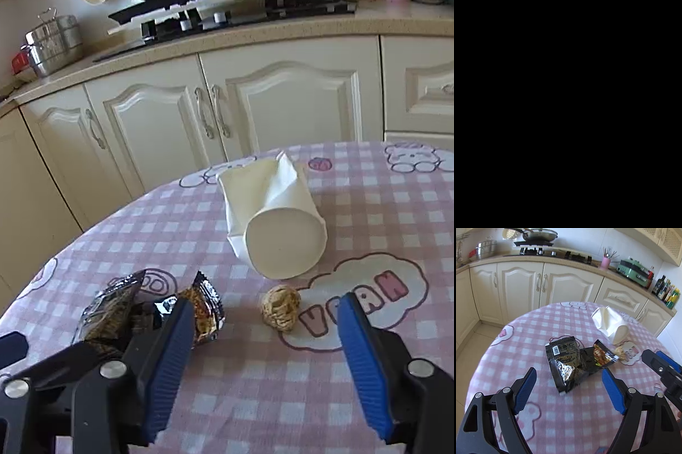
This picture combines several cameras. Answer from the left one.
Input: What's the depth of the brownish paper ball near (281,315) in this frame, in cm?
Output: 18.7
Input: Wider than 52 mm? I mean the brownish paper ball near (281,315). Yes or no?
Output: no
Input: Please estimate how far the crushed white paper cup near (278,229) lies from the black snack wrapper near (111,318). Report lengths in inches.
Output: 4.6
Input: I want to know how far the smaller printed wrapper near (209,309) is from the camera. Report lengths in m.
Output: 0.192
